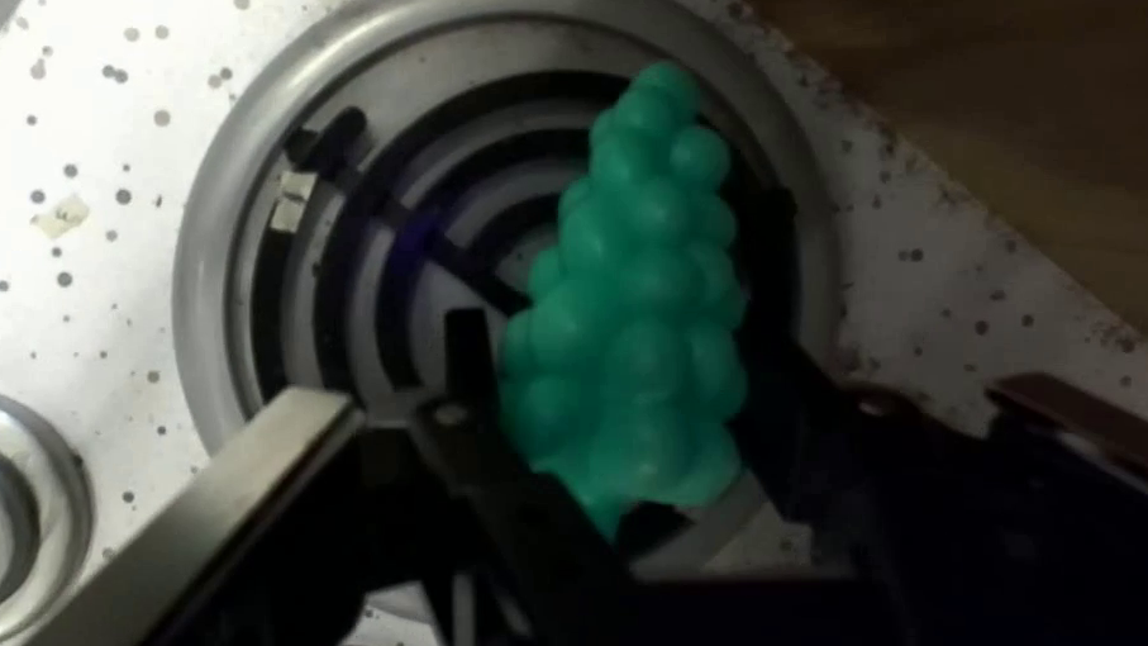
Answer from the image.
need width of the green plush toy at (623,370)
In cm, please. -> 3.5 centimetres
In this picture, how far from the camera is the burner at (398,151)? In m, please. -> 0.182 metres
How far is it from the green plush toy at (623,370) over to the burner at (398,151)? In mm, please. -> 65 millimetres
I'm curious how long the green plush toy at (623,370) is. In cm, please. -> 7.2 centimetres
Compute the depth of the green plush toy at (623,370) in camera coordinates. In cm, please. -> 14.4 centimetres
